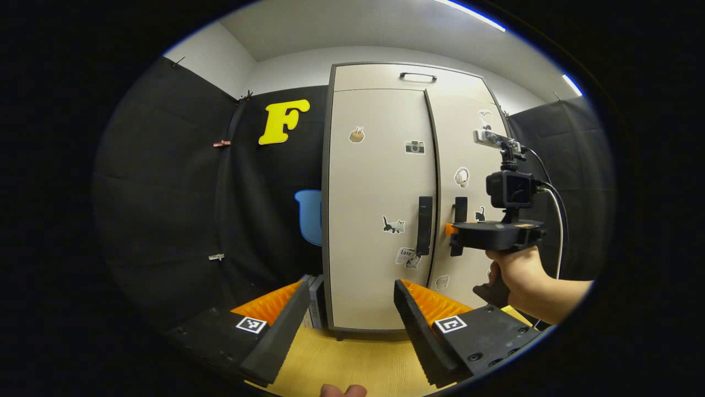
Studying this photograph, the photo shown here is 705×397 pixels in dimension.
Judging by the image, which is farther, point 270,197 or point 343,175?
point 270,197

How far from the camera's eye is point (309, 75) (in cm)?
85.9

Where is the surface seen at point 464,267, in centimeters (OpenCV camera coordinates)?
(29.7, 19.6, 36.2)

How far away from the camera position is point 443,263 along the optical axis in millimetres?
375

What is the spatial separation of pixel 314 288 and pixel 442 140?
0.650 meters

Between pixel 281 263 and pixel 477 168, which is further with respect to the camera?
pixel 281 263

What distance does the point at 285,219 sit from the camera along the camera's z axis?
84.3 cm

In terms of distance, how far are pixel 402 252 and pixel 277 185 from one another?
0.701 meters

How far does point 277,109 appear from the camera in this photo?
834 mm

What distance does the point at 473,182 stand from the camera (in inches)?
14.28

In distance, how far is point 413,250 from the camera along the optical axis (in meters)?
0.395

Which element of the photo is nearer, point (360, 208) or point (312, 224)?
point (360, 208)

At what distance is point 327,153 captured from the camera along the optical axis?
16.19 inches

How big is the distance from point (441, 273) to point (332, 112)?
1.819ft

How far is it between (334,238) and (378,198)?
15.2 centimetres

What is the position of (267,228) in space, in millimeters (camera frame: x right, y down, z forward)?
(-437, 163, 840)

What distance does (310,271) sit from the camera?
84.2cm

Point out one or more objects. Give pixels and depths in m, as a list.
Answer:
- small black handle (417, 75): 0.377 m
